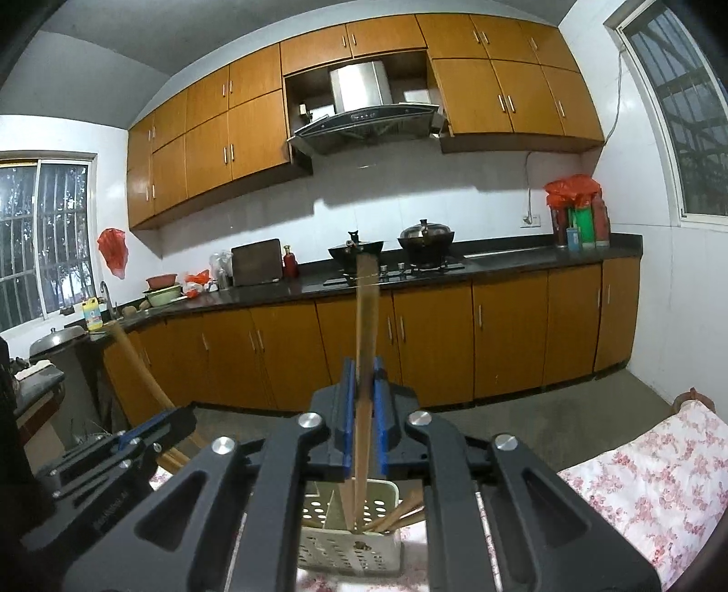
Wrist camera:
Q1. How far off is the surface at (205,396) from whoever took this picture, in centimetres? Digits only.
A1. 167.1

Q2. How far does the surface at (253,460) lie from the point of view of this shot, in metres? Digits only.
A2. 0.067

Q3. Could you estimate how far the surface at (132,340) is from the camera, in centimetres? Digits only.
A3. 126.9

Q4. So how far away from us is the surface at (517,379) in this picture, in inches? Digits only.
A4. 51.6

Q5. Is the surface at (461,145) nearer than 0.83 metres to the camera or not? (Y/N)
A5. N

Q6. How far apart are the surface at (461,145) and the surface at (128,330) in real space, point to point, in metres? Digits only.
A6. 2.343

